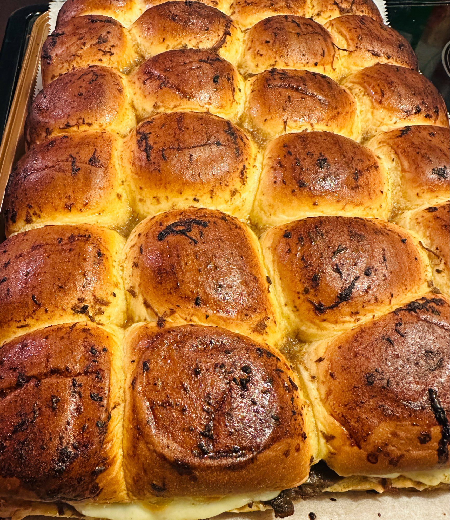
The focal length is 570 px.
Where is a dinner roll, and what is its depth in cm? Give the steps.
Pixel: (210, 415)
Endpoints: (126, 378), (310, 457)
Size in pixels = √((310 − 126)² + (457 − 378)²) = 200 px
Actual size ≈ 6.2 cm
Distance = focal length × actual size / size in pixels = 570 × 6.2 / 200 = 17.7 cm
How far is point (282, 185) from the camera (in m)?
0.22
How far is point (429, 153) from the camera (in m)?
0.23
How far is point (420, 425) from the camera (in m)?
0.18
